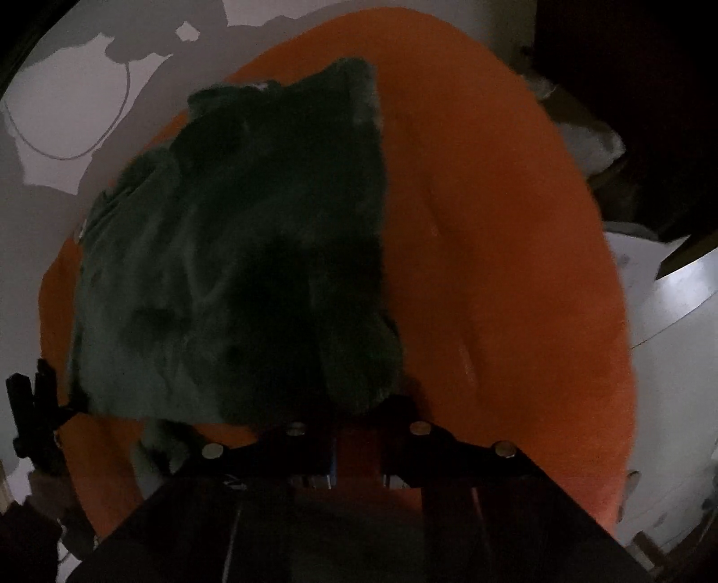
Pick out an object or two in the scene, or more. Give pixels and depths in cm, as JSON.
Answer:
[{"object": "orange cloth", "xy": [494, 251], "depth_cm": 13.7}]

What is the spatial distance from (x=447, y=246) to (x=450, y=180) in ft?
0.144

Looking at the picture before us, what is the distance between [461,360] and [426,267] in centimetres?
5.3

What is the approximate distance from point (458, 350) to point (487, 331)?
1.8cm

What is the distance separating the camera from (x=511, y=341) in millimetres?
129

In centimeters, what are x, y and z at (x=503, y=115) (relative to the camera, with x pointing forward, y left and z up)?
(14.8, -10.7, 13.6)

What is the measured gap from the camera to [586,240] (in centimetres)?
12.4

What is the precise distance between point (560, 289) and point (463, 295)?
6.0 centimetres

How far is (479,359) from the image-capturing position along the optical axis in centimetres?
13.2

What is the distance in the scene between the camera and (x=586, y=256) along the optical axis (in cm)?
12.3

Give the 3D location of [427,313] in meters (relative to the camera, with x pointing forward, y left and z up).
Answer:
(0.142, -0.036, -0.006)

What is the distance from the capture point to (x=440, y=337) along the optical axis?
0.138m

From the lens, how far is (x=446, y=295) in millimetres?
141

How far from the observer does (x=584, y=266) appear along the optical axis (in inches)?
4.82

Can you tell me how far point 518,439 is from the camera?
0.120m
